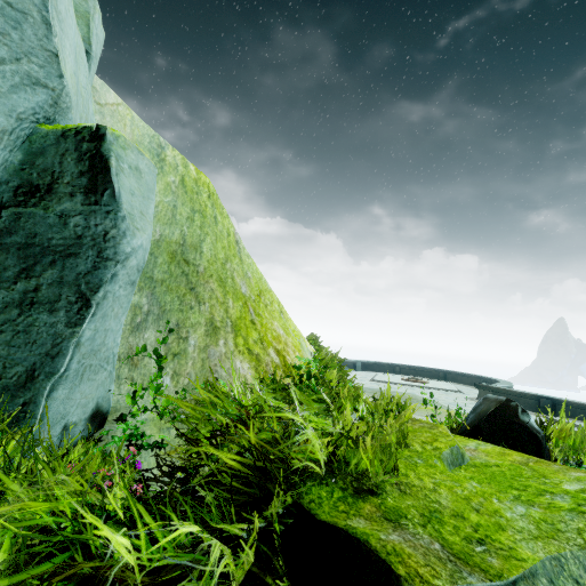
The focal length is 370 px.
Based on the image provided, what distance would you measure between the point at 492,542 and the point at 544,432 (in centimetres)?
212

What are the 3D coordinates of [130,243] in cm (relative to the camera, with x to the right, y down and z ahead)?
(-144, -45, 340)

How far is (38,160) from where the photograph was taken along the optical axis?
3274 millimetres

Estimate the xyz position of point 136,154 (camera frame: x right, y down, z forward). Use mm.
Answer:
(-1579, -1420, 3839)

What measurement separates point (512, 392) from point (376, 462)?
1981cm

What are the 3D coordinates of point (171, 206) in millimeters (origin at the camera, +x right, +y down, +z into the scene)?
(-1850, -1358, 5810)

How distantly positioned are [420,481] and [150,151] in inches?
234

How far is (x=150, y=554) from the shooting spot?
1.06 metres

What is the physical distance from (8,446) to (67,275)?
1276 mm

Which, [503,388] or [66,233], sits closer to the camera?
[66,233]

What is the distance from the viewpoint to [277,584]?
1.60 m

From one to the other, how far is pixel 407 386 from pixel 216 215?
1963cm

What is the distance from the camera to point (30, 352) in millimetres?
2988

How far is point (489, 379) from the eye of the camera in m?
25.2

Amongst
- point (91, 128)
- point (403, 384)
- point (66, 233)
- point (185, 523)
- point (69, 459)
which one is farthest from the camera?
point (403, 384)

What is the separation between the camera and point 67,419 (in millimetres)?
3189

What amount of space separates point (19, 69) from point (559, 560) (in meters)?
4.76

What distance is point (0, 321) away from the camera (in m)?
2.96

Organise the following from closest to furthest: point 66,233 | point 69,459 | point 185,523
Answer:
point 185,523
point 69,459
point 66,233

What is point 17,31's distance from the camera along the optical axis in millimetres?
3075

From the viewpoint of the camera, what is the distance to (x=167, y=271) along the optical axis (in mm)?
5186

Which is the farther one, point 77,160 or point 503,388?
point 503,388

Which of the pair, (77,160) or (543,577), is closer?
(543,577)
